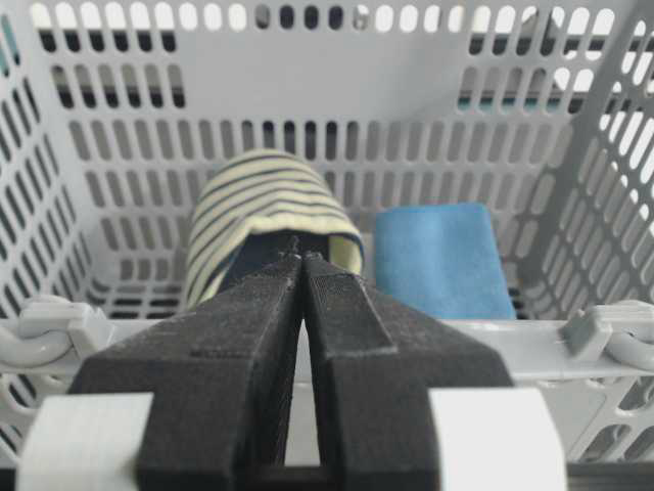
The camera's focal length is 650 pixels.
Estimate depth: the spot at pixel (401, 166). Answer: 0.536 m
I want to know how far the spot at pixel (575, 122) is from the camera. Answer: 0.511 m
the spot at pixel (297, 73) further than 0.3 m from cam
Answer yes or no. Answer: yes
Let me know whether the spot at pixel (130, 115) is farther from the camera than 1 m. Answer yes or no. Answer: no
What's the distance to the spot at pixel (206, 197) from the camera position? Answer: 0.485 m
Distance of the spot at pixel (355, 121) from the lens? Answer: 0.517 m
